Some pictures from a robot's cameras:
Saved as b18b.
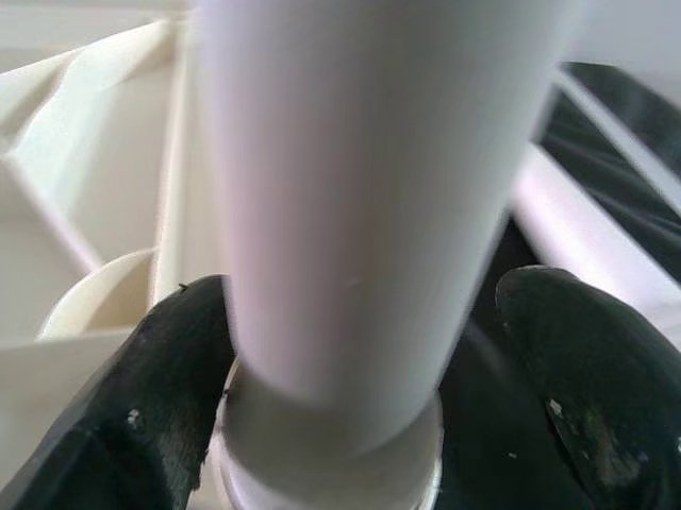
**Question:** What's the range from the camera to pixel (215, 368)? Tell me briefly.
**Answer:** Looking through the camera, pixel (215, 368) is about 7.3 centimetres away.

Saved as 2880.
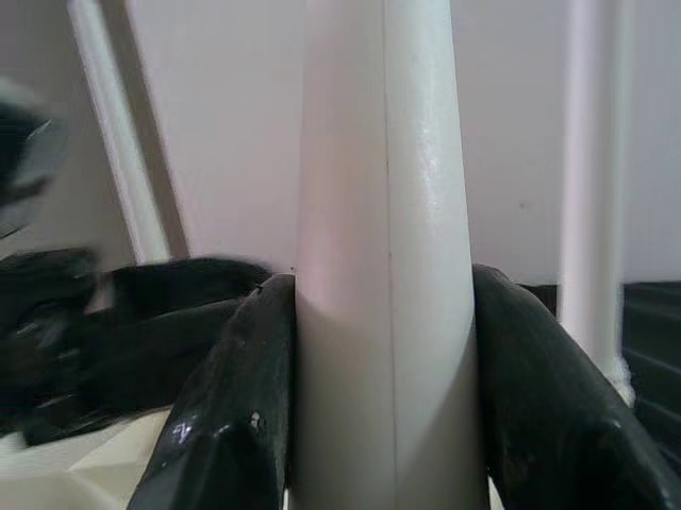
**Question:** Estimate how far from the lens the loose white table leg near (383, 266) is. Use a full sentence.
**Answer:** The camera's distance to the loose white table leg near (383, 266) comes out to 7.1 centimetres.

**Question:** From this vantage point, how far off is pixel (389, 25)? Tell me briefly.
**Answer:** The depth of pixel (389, 25) is 7.9 centimetres.

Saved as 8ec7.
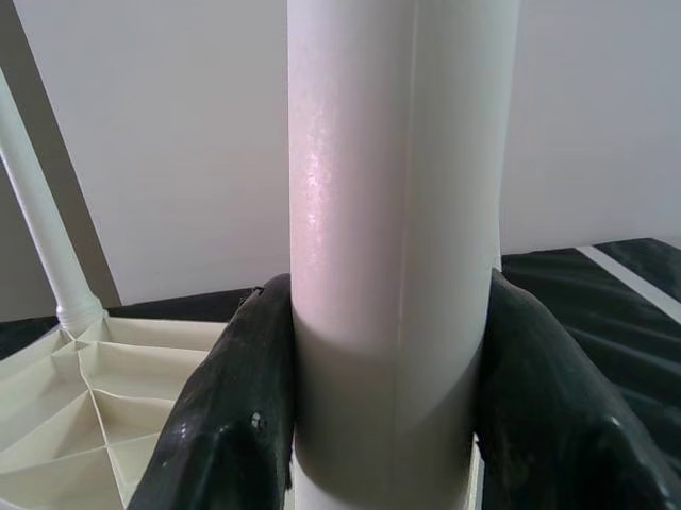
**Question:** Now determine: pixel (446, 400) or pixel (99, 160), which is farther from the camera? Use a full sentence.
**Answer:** Between pixel (446, 400) and pixel (99, 160), the greater distance from the camera belongs to pixel (99, 160).

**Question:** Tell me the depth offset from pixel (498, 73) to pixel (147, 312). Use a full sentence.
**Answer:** Along the optical axis, pixel (147, 312) is offset behind pixel (498, 73) by 52.3 centimetres.

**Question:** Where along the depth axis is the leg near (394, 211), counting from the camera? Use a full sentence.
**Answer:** The photo places the leg near (394, 211) at a depth of 6.1 centimetres.

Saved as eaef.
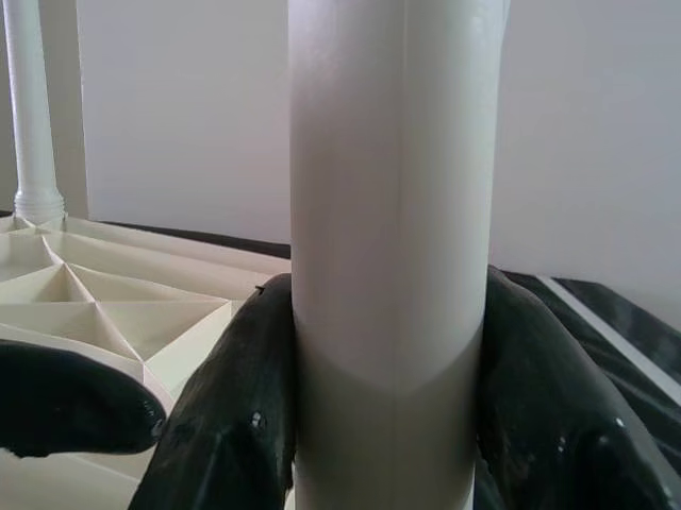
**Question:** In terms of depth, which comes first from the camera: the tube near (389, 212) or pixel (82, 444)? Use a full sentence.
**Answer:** The nearer to the camera, of the tube near (389, 212) and pixel (82, 444), is the tube near (389, 212).

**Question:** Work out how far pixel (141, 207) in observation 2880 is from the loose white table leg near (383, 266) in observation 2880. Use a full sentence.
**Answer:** The 3D distance between pixel (141, 207) in observation 2880 and the loose white table leg near (383, 266) in observation 2880 comes to 62.9 centimetres.

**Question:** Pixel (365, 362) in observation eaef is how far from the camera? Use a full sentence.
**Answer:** The range from the camera to pixel (365, 362) in observation eaef is 6.4 centimetres.

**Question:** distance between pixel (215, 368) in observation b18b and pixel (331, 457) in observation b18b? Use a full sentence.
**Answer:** Measured in 3D, the distance from pixel (215, 368) in observation b18b to pixel (331, 457) in observation b18b is 2.4 centimetres.

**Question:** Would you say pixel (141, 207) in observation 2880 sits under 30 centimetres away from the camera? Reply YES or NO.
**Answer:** NO

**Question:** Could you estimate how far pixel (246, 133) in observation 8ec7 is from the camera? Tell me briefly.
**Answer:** Pixel (246, 133) in observation 8ec7 sits 54.1 centimetres from the camera.

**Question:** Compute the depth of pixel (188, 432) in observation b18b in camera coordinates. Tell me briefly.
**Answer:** Pixel (188, 432) in observation b18b sits 6.6 centimetres from the camera.

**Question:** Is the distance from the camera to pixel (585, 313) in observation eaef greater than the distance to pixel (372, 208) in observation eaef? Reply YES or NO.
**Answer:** YES

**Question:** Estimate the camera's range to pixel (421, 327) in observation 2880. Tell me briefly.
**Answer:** The depth of pixel (421, 327) in observation 2880 is 7.0 centimetres.

